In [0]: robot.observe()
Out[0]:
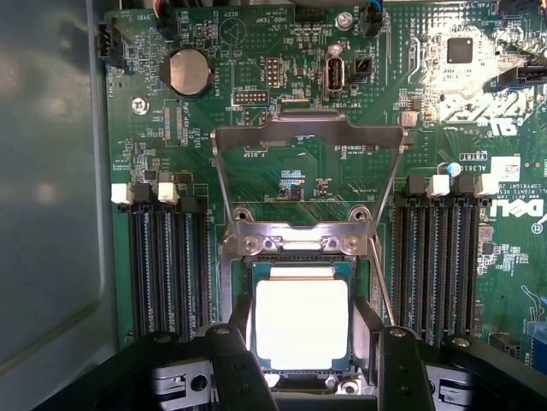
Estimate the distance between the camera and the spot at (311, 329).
That's 15.1 centimeters.
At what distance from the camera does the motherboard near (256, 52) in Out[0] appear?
Approximately 15.2 centimeters.
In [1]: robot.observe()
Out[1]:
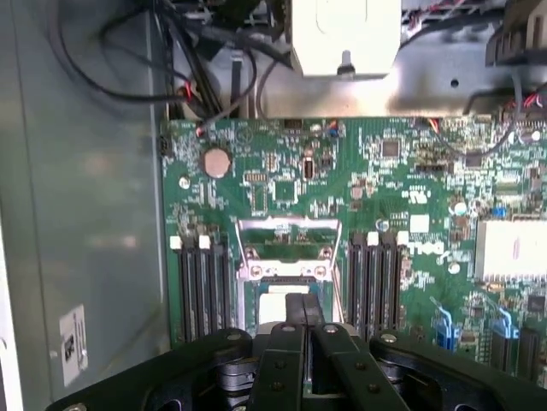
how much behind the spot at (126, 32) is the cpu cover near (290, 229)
Just about 5.2 centimeters.
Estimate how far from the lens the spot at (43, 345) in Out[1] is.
The depth is 12.6 centimeters.
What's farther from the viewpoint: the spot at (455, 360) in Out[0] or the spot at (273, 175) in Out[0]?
It's the spot at (273, 175) in Out[0].
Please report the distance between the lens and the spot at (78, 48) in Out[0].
14.0 centimeters from the camera.
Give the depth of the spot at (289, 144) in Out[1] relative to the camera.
About 23.5 centimeters from the camera.
